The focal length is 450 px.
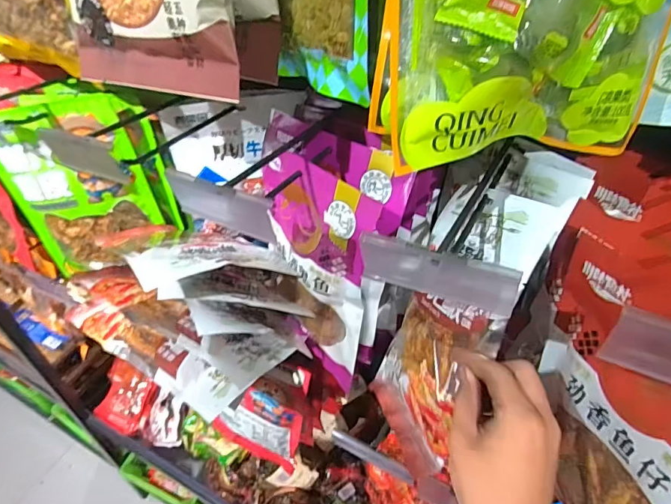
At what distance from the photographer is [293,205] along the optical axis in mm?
482

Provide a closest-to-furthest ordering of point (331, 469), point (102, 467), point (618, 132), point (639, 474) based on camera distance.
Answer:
point (618, 132) < point (639, 474) < point (331, 469) < point (102, 467)

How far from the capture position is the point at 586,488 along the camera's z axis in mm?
397

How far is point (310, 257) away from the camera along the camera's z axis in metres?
0.466

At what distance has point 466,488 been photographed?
303mm

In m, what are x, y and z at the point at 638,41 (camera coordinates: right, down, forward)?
(0.175, -0.121, 0.268)

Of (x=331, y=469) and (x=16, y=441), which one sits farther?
(x=16, y=441)

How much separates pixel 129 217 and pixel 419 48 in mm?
495

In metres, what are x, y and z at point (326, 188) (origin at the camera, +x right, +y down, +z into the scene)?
(-0.009, -0.058, 0.414)

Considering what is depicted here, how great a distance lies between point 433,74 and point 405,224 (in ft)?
0.703

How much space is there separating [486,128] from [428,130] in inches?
1.52

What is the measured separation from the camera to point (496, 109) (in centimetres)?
28.5

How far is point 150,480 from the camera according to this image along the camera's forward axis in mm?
1299

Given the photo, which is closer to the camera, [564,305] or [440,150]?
[440,150]

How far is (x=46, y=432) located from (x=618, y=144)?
1.990m

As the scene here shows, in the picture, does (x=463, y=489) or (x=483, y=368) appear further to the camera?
(x=483, y=368)

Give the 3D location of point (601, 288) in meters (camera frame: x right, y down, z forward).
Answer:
(0.208, 0.029, 0.357)

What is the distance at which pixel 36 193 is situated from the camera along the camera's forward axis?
0.589 metres

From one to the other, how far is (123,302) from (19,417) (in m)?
1.621

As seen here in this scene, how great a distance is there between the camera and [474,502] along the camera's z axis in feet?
0.979

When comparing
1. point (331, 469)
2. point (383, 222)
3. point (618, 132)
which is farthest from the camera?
point (331, 469)

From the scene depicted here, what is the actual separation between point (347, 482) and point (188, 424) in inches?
15.00

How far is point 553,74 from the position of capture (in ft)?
0.887
